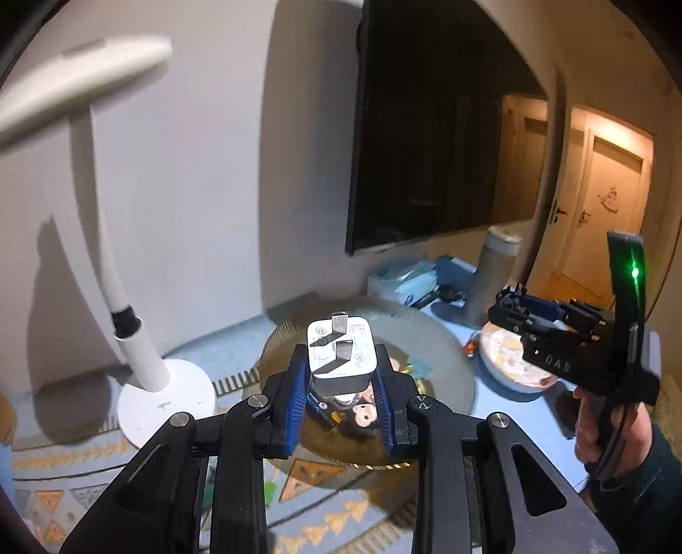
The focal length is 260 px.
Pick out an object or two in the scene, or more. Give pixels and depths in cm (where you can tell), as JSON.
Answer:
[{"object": "amber glass bowl", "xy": [448, 354]}, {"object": "white plug adapter", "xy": [341, 356], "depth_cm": 10.1}]

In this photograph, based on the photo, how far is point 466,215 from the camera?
1.580ft

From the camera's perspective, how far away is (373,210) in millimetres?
332

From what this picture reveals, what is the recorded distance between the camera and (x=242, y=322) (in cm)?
41.6

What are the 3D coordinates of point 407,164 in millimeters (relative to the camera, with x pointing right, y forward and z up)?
(97, 329, 167)

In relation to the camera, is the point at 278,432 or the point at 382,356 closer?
the point at 278,432

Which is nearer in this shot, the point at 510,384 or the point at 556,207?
the point at 510,384

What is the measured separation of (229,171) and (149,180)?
0.106 metres

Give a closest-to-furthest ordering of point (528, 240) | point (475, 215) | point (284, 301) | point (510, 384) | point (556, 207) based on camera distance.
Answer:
point (510, 384) → point (284, 301) → point (475, 215) → point (556, 207) → point (528, 240)

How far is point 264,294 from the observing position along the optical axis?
421 mm

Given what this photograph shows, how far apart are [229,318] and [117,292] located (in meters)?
0.203

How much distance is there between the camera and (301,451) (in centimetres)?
26.1

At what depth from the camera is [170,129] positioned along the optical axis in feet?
0.726

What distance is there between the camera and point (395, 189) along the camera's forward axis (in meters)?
0.337

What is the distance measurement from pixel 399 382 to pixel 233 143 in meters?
0.326

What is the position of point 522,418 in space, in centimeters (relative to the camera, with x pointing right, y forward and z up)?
(28.3, 28.8, -20.6)

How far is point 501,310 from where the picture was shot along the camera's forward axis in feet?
0.648

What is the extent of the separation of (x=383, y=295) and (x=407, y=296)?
4.8 centimetres
